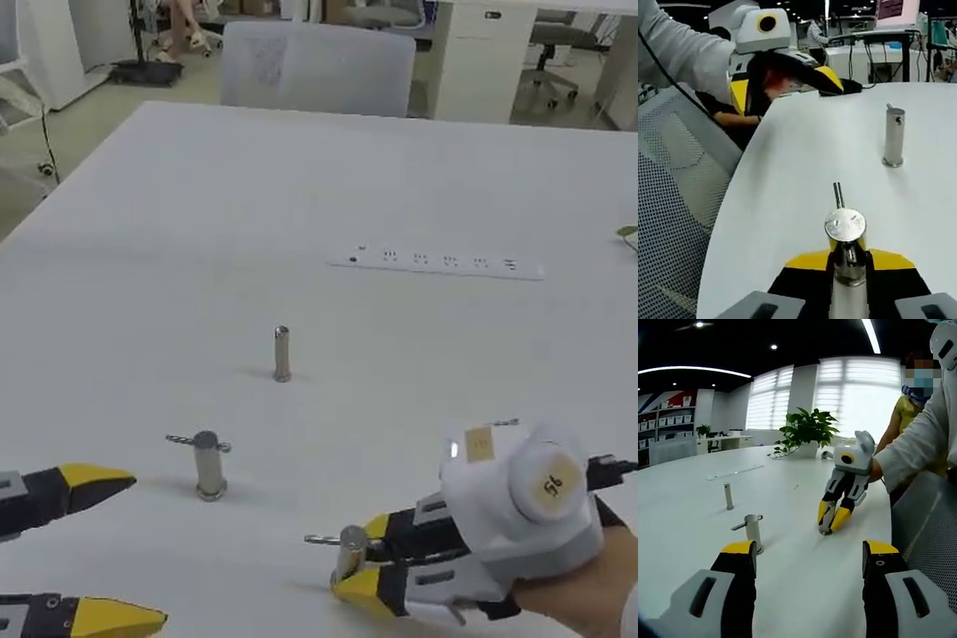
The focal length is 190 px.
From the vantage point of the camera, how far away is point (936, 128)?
23.7cm

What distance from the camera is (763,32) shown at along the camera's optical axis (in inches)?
8.20

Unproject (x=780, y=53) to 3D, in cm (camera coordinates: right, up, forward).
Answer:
(-3.2, 14.7, 23.4)

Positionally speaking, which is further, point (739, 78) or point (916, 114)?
point (916, 114)

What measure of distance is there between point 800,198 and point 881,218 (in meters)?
0.082

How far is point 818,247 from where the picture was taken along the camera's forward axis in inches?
5.41

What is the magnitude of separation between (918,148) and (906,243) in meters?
0.142

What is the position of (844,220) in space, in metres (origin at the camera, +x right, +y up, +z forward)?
(0.022, -0.030, 0.088)

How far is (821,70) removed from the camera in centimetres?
20.6

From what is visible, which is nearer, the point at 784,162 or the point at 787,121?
the point at 784,162

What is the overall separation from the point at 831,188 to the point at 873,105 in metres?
0.241

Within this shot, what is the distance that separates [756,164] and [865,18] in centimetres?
582.7

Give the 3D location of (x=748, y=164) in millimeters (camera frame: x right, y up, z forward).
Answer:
(-70, -6, 266)

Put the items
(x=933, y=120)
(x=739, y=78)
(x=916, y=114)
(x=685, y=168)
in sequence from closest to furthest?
1. (x=739, y=78)
2. (x=685, y=168)
3. (x=933, y=120)
4. (x=916, y=114)

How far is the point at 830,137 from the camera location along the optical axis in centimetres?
27.3

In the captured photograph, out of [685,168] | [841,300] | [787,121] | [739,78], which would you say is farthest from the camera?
[787,121]

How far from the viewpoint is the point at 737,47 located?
0.699ft

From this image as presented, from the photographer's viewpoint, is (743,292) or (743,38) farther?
(743,38)

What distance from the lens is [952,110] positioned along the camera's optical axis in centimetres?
27.6

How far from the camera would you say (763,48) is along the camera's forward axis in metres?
0.228

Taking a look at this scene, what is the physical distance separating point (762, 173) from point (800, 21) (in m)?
6.015

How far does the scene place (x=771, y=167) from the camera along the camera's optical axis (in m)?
0.247

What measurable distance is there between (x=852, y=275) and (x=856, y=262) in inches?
0.82
